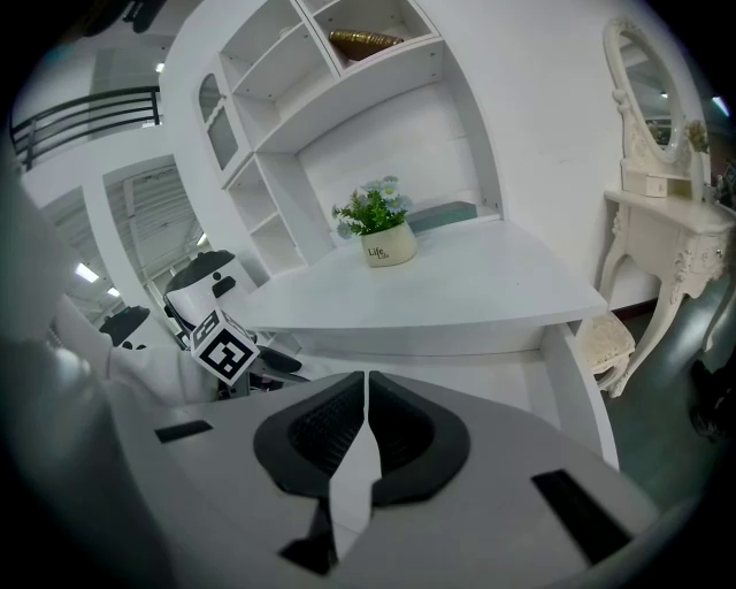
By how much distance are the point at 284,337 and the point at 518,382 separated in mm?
481

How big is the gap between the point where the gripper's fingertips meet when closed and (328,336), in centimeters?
26.7

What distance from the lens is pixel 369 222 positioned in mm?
350

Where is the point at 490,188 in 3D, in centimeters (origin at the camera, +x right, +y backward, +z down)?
(35.3, -40.8, -29.9)

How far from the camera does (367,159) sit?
59.9 cm

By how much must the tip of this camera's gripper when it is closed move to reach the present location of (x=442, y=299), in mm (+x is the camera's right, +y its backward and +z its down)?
(101, -111, -40)

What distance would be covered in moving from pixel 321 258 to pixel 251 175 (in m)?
0.509

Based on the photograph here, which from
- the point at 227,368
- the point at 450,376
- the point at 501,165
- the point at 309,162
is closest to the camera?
the point at 227,368

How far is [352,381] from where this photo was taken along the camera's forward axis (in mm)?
96

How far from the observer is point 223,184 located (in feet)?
1.883

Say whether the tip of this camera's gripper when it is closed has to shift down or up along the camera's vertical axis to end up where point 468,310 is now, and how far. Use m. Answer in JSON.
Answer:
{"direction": "up", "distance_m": 0.030}

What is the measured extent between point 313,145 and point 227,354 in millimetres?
850

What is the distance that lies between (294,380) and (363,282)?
22.1 centimetres

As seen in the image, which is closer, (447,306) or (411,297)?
(447,306)

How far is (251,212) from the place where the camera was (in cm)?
71.3

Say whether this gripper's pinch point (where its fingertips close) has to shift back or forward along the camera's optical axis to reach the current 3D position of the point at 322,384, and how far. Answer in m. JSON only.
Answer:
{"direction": "back", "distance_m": 0.020}

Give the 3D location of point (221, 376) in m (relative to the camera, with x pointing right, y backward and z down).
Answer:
(-0.188, -0.166, 0.110)

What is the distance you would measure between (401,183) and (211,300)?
45.94 inches

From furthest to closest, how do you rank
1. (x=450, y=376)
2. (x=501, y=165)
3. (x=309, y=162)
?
(x=309, y=162) → (x=501, y=165) → (x=450, y=376)

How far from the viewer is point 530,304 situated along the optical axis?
5.90 inches

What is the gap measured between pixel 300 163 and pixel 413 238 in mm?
704

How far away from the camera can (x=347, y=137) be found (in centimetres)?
56.8

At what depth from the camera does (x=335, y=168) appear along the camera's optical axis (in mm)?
658

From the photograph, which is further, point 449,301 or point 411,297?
point 411,297

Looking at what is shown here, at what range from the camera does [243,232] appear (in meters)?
1.060

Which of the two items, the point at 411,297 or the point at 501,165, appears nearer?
the point at 411,297

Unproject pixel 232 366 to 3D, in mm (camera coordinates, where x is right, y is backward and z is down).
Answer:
(-175, -178, 98)
